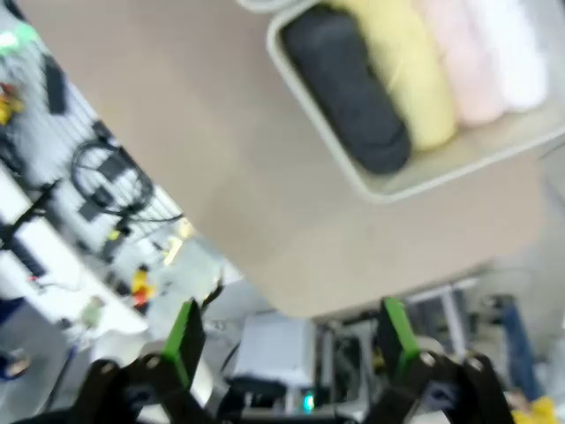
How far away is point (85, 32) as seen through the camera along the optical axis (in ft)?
1.157

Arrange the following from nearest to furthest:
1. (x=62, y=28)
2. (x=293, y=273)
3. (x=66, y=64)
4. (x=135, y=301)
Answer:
(x=62, y=28) → (x=66, y=64) → (x=293, y=273) → (x=135, y=301)

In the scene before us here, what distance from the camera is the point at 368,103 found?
0.972 ft

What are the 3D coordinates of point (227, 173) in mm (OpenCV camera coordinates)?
(-87, -70, 489)

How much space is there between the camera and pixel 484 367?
7.9 cm

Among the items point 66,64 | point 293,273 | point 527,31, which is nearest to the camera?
point 527,31

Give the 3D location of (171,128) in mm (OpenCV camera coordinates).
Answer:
(-167, -136, 448)

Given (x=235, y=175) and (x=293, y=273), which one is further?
(x=293, y=273)

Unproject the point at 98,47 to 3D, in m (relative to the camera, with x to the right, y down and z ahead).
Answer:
(-0.274, -0.254, 0.369)

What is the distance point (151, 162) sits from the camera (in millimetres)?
489

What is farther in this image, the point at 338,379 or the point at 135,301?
the point at 338,379

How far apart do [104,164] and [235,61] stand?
0.455m

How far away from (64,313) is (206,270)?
2.608ft

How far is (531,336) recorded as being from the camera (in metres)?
2.246

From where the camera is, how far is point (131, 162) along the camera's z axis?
64.6 centimetres

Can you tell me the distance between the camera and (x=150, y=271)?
2.697 feet

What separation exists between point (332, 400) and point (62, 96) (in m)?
2.048

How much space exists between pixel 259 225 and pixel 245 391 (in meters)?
1.911

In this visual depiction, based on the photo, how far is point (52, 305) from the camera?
1020mm

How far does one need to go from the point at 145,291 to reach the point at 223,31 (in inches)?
29.63

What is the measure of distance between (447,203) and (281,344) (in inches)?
70.83

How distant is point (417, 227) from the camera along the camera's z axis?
0.510m

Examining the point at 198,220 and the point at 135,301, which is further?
the point at 135,301
